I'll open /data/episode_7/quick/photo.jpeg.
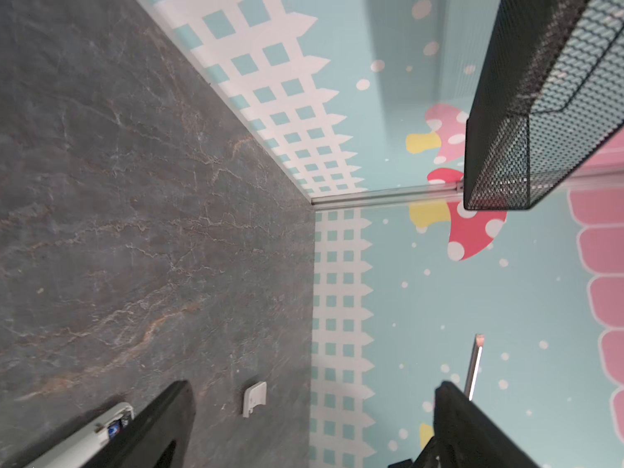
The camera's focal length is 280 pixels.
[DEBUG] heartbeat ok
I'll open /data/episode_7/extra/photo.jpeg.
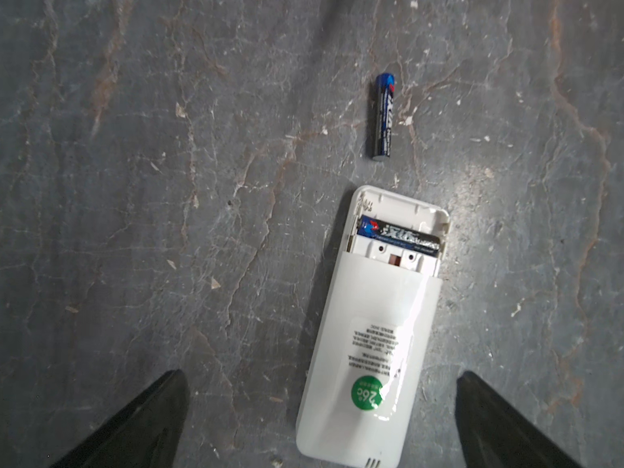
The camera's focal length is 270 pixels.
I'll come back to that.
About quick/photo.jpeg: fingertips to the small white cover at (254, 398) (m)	0.398
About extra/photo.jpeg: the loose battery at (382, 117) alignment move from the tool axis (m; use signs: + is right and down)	0.036, -0.075
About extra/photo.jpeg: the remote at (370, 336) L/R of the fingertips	right
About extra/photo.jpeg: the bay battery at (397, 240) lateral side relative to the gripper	right
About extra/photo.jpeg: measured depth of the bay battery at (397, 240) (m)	0.137
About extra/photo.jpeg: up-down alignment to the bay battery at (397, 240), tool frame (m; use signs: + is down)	-0.024
